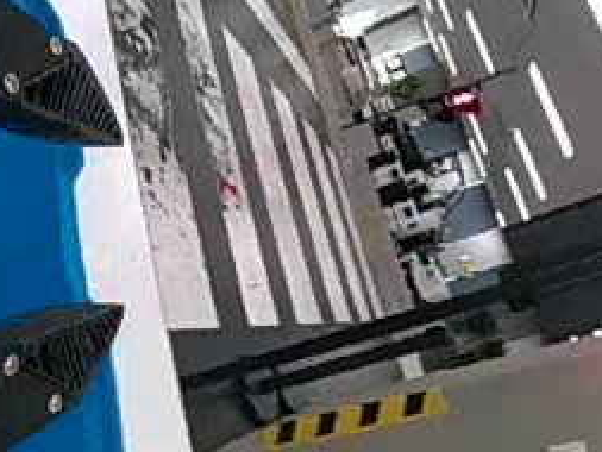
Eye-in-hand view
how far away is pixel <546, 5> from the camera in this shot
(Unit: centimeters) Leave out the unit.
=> 512.8
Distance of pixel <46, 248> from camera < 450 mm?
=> Yes
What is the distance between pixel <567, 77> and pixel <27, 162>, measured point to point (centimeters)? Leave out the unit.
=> 589.1
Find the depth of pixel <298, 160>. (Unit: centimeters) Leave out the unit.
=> 445.5
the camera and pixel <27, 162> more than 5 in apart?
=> Yes
